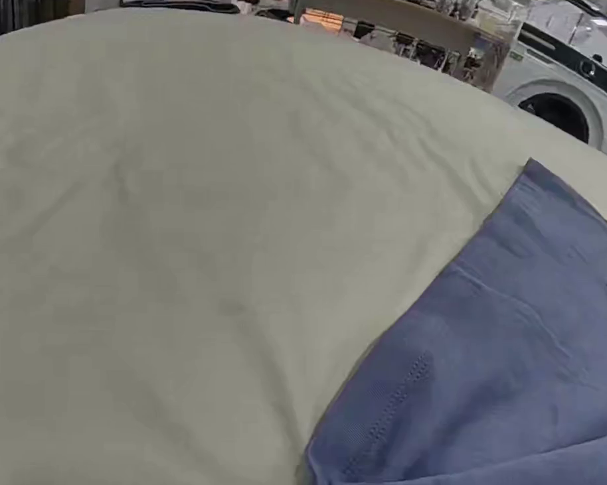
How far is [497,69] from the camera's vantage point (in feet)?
4.222

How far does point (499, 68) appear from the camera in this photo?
1.278m

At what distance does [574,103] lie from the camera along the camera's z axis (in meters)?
1.221

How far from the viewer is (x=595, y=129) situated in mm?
1227

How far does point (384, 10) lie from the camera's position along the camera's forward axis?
1.365m

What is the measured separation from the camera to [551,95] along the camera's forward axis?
125.0cm

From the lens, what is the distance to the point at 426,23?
4.443 feet

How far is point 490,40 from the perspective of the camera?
1.271 metres
